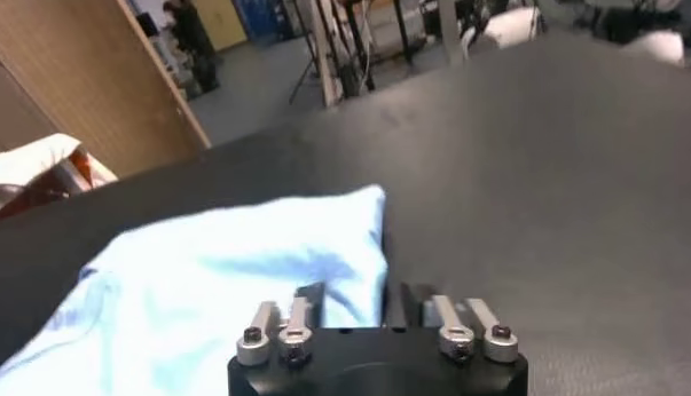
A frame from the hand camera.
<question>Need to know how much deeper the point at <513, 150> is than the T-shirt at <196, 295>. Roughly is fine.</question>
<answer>6 cm</answer>
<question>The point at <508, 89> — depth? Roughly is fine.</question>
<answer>41 cm</answer>
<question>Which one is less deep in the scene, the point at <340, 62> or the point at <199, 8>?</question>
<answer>the point at <340, 62></answer>
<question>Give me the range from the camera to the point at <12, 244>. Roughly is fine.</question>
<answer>51 cm</answer>
